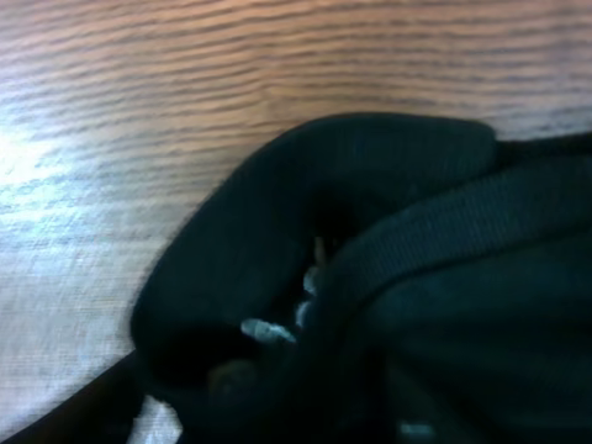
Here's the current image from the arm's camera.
The spot at <135, 221> is less than 5 cm from camera, true? Write 1 for yes and 0 for no. 0
Range to the spot at <378, 341>? Answer in a sentence. Its depth is about 10.3 cm.
Camera-to-spot at <587, 135> range? Tell me briefly. 10.7 cm or so.
Find the distance between the spot at <491, 110> and the camera. Answer in a sentence. The spot at <491, 110> sits about 10.7 cm away.
